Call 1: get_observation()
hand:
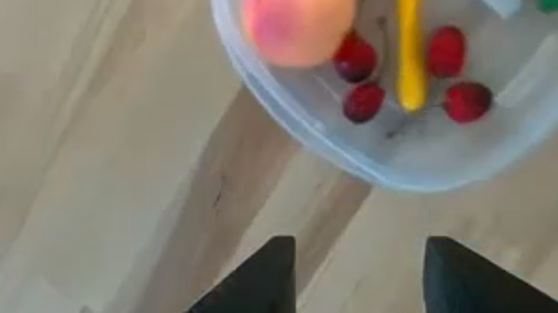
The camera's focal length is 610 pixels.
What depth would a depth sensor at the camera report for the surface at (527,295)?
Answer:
The camera is 0.081 m from the surface at (527,295).
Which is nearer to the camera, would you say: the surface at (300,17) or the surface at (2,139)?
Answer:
The surface at (300,17) is nearer.
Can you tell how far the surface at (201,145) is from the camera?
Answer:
0.334 m, roughly.
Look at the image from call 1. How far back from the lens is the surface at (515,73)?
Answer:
That's 0.299 m.
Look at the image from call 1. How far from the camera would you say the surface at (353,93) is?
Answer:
The camera is 0.299 m from the surface at (353,93).
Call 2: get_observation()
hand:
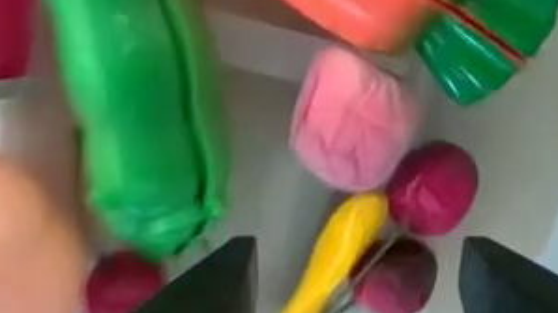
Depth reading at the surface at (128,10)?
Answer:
Roughly 0.115 m.
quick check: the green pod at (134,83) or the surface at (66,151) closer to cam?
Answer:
The green pod at (134,83).
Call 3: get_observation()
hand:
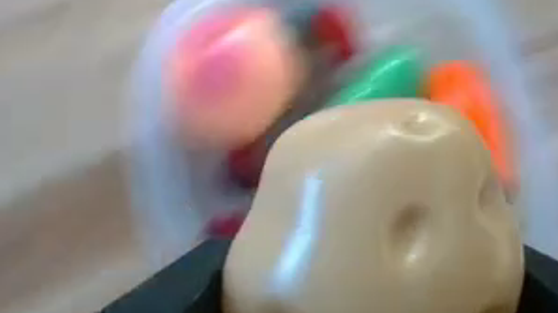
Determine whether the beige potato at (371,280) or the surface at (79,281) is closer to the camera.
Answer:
The beige potato at (371,280) is in front.
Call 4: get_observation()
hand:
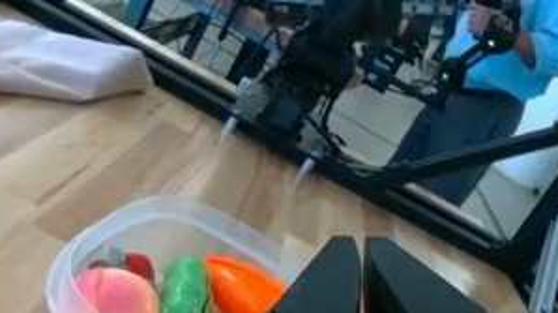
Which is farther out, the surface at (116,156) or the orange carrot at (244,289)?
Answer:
The surface at (116,156) lies farther out.
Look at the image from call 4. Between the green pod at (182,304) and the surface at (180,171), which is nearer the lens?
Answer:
The green pod at (182,304) is closer to the camera.
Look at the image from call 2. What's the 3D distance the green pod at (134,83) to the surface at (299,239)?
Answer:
Around 0.067 m, point to point.
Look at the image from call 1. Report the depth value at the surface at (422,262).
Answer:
About 0.328 m.
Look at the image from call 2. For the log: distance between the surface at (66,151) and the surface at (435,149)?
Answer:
Looks like 0.087 m.
